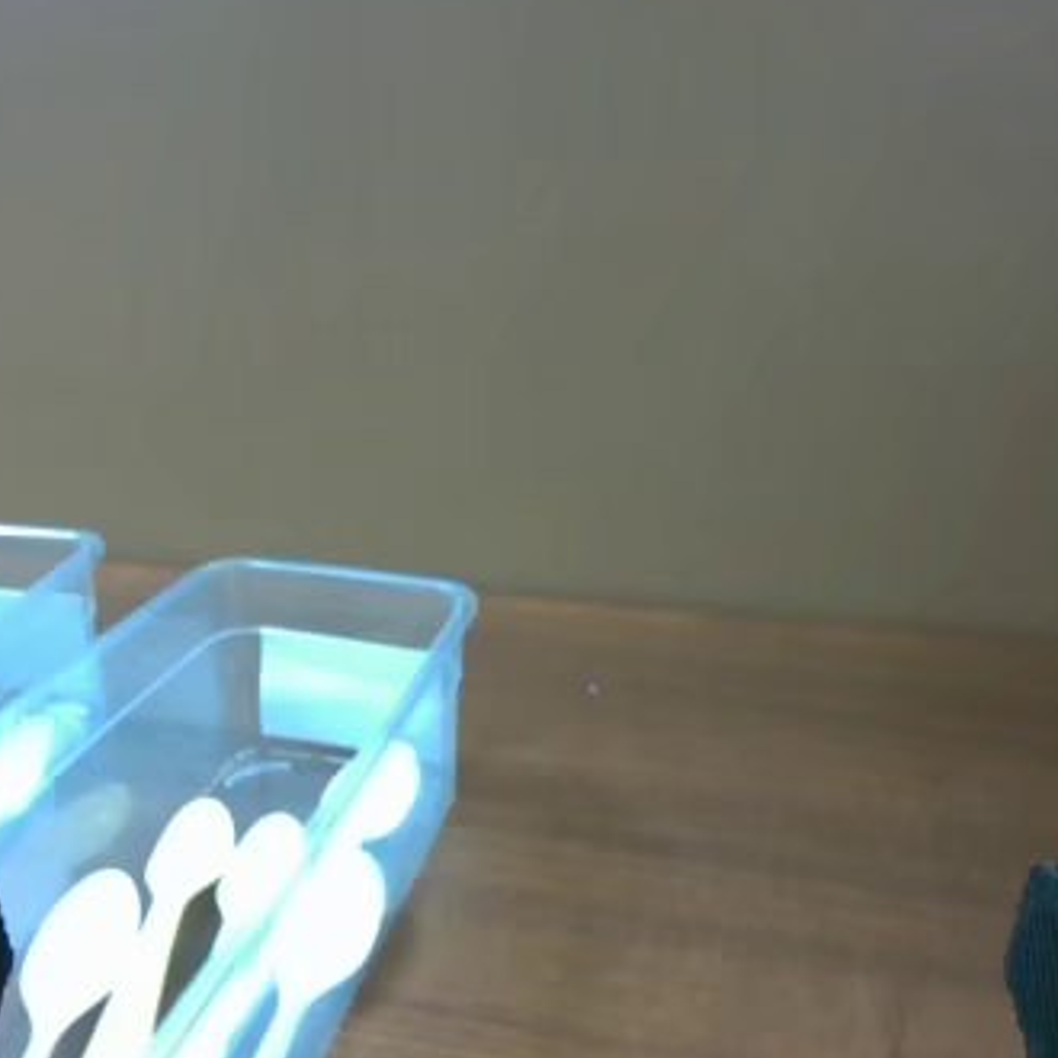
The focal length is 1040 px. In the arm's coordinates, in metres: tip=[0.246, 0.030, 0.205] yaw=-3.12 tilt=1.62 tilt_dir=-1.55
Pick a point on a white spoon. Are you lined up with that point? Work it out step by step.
White spoon: at (190, 851)
Going straight down, the gripper lands: below the picture
Error right in the picture ≈ -0.126 m
Error up in the picture ≈ 0.260 m
Picture right, in the arm's axes = (cos(yaw), sin(yaw)) = (cos(-3.12), sin(-3.12)) = (-1.000, -0.022)
Picture up, in the arm's axes = (-sin(yaw), cos(yaw)) = (0.022, -1.000)
Move = error right × picture right + error up × picture up = -0.126 × (-1.000, -0.022) + 0.260 × (0.022, -1.000) = (0.132, -0.257) m
New position = tip + move = (0.246, 0.030) + (0.132, -0.257) = (0.378, -0.227) m
Length of the move = √(0.132² + (-0.257)²) = 0.289 m
Lined up (within 0.02 m)? 0.289 ≥ 0.02, so no
